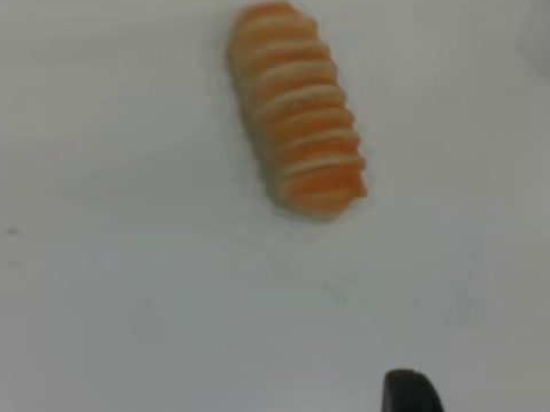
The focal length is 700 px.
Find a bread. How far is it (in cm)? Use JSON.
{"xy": [297, 107], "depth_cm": 39.7}
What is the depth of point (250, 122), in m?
0.420
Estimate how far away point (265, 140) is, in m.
0.405
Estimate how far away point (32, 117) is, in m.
0.425
